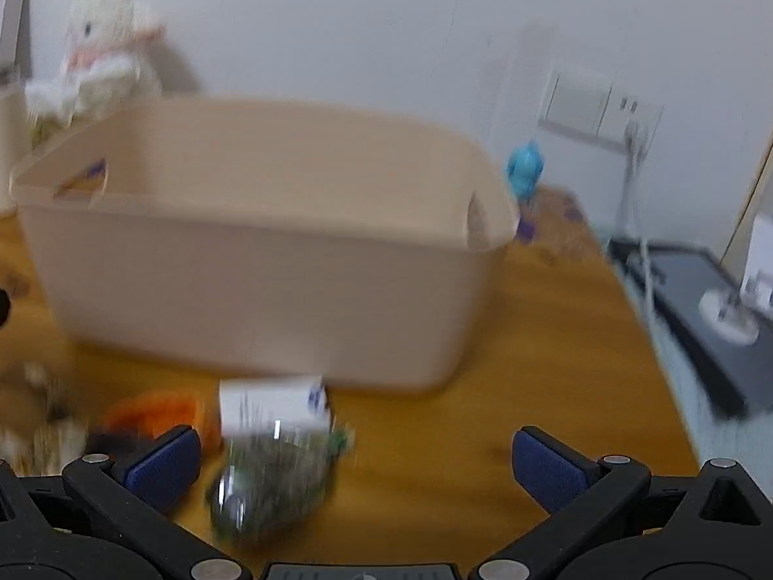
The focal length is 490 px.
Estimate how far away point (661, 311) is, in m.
0.52
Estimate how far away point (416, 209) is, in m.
0.40
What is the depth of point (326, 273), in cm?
22.4
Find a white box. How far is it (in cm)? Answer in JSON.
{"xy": [274, 401], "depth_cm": 26.3}
